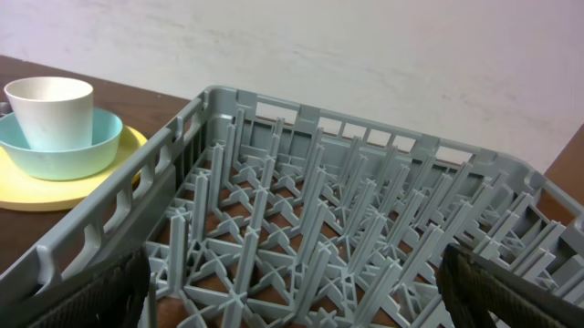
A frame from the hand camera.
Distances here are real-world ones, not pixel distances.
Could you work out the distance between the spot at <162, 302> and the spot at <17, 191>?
20.4 cm.
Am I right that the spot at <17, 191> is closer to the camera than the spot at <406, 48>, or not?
Yes.
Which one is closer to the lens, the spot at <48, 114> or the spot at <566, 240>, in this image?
The spot at <48, 114>.
